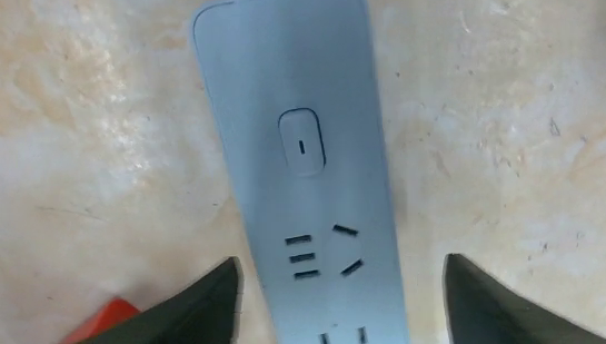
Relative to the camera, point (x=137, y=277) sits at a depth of 18.4 cm.
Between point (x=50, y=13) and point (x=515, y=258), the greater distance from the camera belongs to point (x=515, y=258).
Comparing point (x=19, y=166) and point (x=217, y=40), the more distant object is point (x=19, y=166).
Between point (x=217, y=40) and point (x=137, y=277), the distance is 10.5 cm.
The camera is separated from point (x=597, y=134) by 15.3 cm.
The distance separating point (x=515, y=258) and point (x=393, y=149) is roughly 6.7 cm.
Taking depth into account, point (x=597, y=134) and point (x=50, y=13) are 17.3 cm apart.
